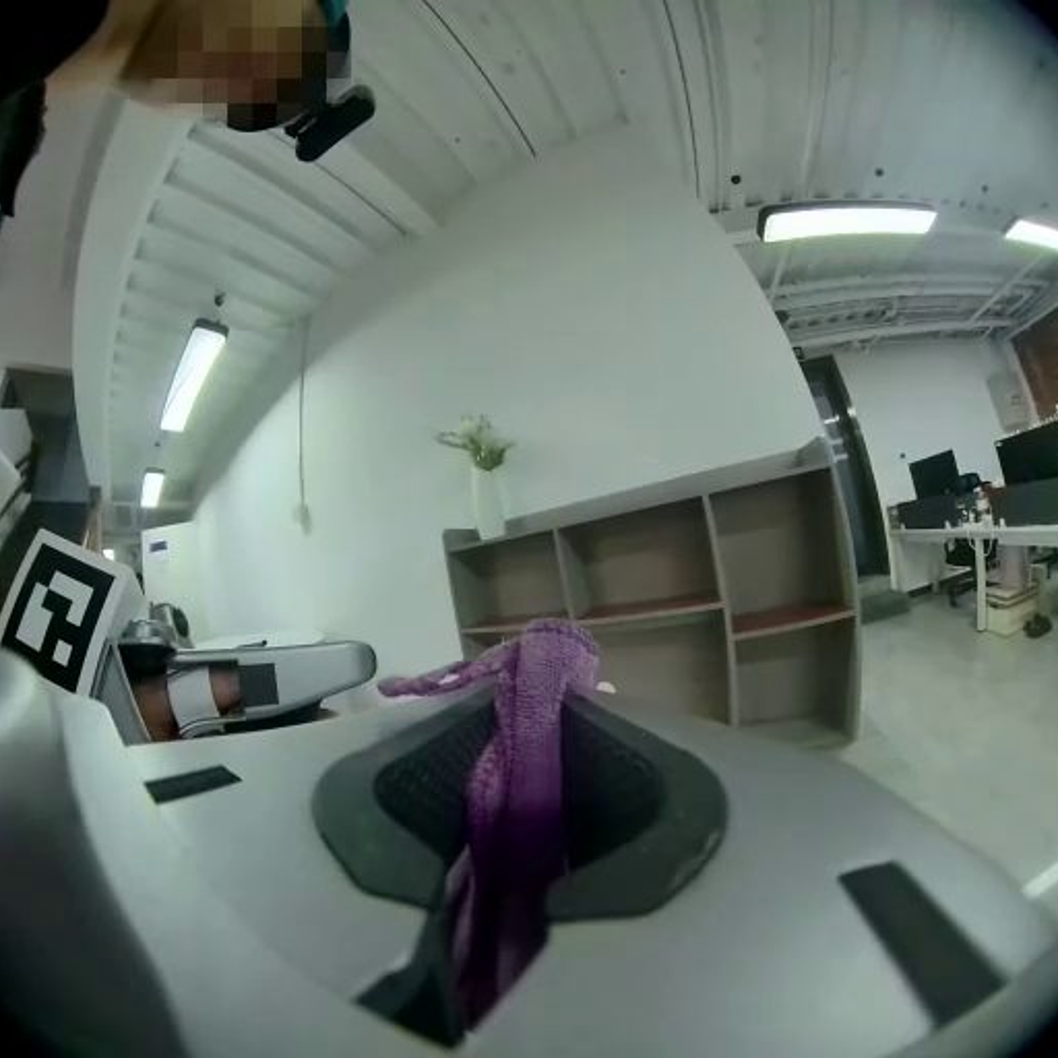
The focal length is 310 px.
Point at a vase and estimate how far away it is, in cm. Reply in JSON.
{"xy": [488, 509], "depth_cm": 75.4}
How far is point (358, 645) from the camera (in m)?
0.160
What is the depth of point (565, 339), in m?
0.796
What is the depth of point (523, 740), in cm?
9.4
